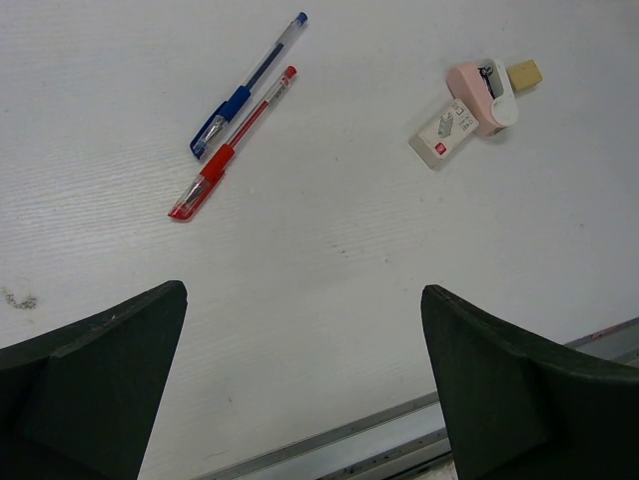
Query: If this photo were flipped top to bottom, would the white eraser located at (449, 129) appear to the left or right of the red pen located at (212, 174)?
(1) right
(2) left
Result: 1
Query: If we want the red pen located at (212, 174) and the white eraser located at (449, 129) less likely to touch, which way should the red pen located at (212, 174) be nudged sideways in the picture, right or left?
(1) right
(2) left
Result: 2
